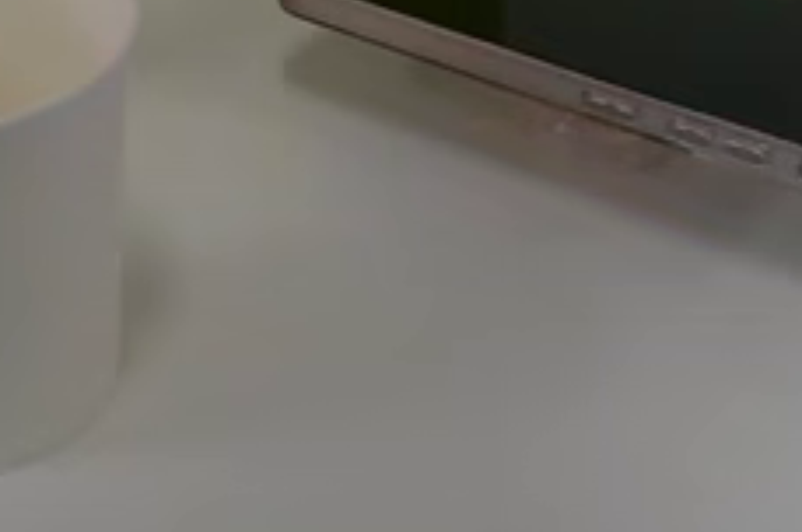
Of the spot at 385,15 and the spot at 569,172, the spot at 385,15 is higher.
